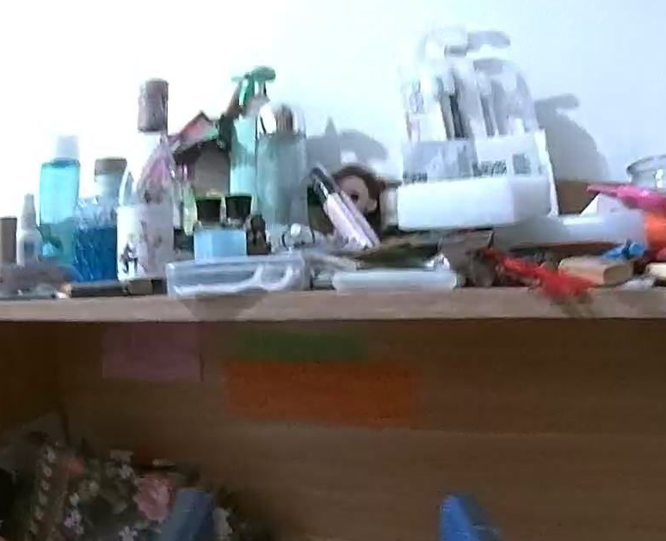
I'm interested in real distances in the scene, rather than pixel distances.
How far is the spot at <320, 429> to the spot at <30, 173>?
Answer:
0.536 m
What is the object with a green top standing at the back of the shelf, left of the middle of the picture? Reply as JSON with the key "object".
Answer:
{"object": "spray bottle"}
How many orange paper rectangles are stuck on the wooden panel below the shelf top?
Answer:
There is one orange rectangle on the panel.
Can you measure the point at <99, 490> to the spot at <432, 323>?
Answer:
0.369 m
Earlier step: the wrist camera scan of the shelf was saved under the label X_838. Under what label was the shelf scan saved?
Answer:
Label X_838
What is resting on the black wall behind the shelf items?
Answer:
The wall behind the items is white, not black, and a clear package of pale items leans against it.
